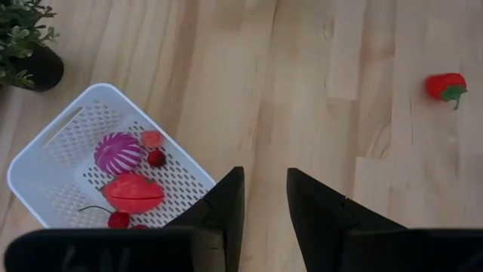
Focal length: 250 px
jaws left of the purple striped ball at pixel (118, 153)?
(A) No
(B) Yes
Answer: (A)
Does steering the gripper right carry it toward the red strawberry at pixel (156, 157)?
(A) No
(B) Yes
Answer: (A)
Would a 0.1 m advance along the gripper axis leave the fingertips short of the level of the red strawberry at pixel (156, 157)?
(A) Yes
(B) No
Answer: (A)
